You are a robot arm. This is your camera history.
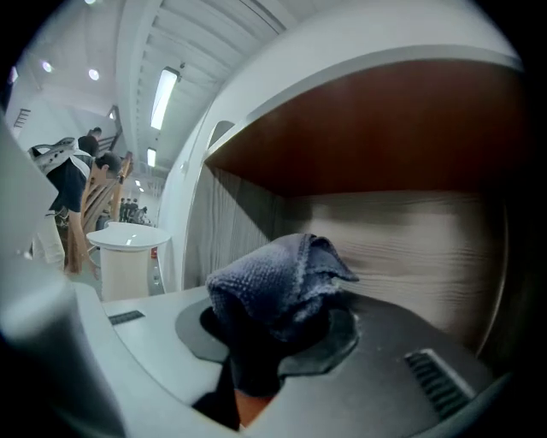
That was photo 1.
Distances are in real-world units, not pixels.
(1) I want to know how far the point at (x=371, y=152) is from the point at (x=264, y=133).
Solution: 2.8in
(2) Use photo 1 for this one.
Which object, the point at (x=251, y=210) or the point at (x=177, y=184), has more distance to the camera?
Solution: the point at (x=177, y=184)
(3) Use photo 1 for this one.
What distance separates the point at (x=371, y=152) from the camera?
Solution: 2.7in
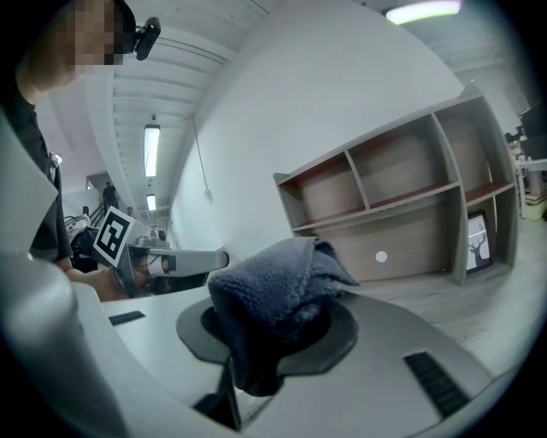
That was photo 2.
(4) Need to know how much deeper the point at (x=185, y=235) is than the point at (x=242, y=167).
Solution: 66.0in
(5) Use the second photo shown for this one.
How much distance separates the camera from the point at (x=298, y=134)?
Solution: 23.6in
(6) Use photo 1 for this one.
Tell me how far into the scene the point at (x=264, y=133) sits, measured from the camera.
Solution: 2.8in
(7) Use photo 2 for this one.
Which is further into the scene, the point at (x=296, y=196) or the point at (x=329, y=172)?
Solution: the point at (x=296, y=196)
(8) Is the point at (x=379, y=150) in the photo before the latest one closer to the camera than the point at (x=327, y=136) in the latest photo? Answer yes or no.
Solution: yes
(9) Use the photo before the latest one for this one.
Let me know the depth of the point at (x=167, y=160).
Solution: 122.8in
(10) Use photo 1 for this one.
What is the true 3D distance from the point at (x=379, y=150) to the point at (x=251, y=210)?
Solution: 5.5in
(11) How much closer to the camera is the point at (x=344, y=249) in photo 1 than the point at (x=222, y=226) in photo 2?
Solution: 46.0in
